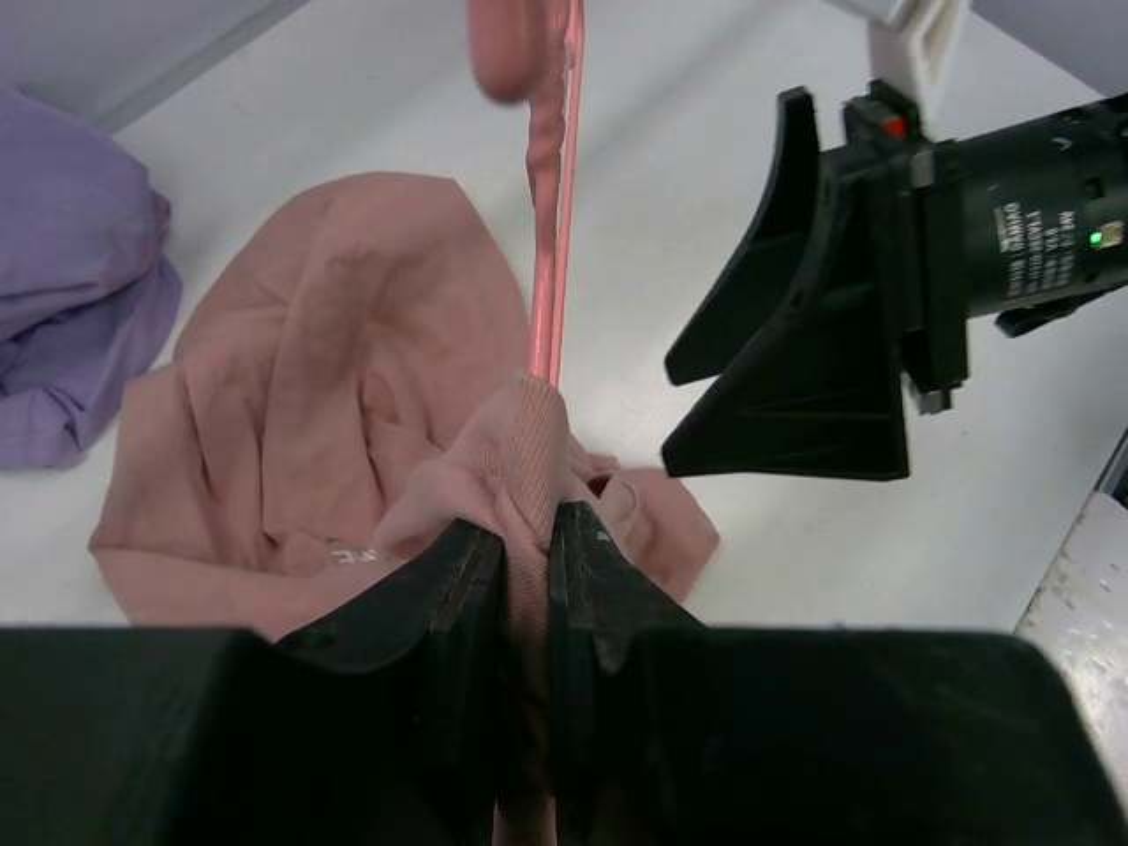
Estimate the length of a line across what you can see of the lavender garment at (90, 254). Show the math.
True size ≈ 18.7 cm
Opposite edges: (90, 127), (90, 443)
Apparent size = 443 - 127 = 316 px
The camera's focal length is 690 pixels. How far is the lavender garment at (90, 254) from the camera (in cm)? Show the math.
Depth = focal length × true size / apparent size = 690 × 18.7 / 316 = 40.8 cm
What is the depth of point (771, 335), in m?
0.207
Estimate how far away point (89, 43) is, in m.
0.468
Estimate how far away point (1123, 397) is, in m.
0.501
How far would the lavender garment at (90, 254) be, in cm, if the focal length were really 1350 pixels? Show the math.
Depth = focal length × true size / apparent size = 1350 × 18.7 / 316 = 79.9 cm
